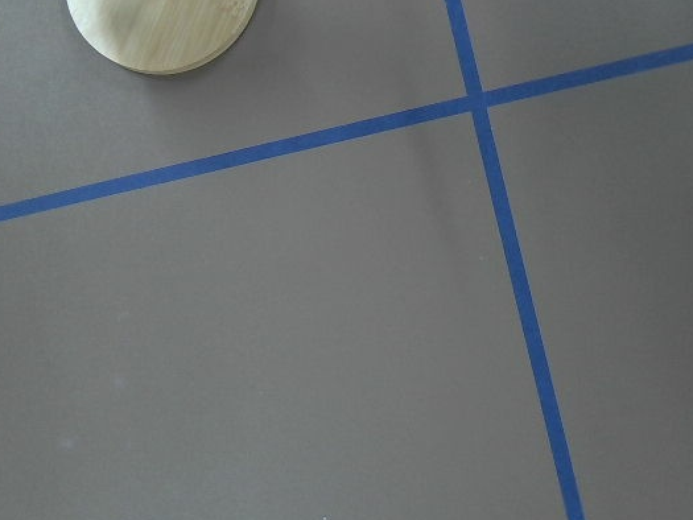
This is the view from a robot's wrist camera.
need distance pixel [23, 4] to pixel [236, 104]
(in mm)
161
Could you work out the distance between pixel [668, 320] and pixel [140, 190]? (in mm)
339
Camera-to-pixel [574, 446] range? (in mm)
371
Give me the range from the camera to pixel [140, 190]. (in mm)
398
